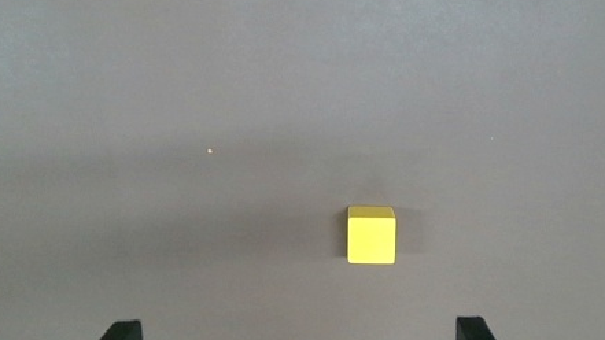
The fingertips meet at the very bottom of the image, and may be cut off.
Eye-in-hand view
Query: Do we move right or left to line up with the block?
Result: Right.
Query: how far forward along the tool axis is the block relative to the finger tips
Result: Approx. 15.0 in.
